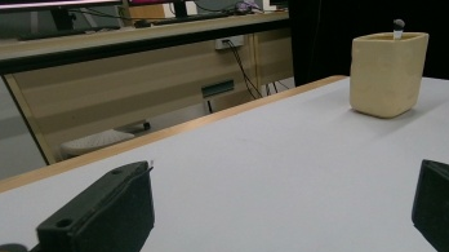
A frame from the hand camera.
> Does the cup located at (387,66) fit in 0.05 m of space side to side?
no
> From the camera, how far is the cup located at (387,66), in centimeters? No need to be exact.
roughly 38 cm
